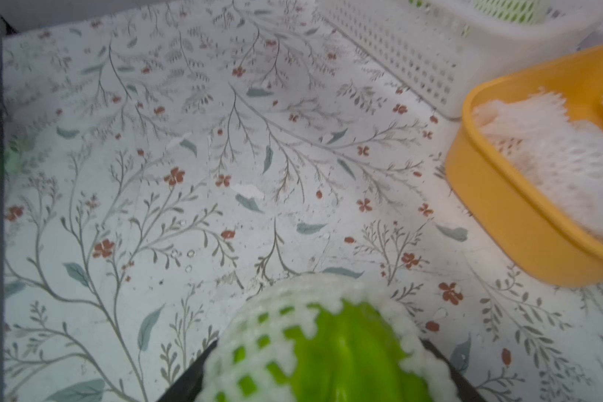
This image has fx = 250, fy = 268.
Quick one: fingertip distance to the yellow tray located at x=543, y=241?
16.2 centimeters

